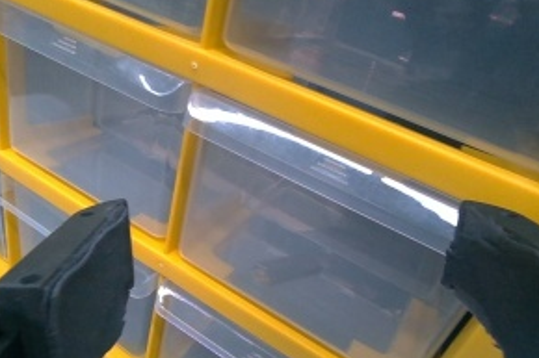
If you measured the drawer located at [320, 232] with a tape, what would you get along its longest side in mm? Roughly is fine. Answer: 109 millimetres
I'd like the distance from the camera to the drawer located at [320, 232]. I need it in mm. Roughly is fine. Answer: 146 millimetres
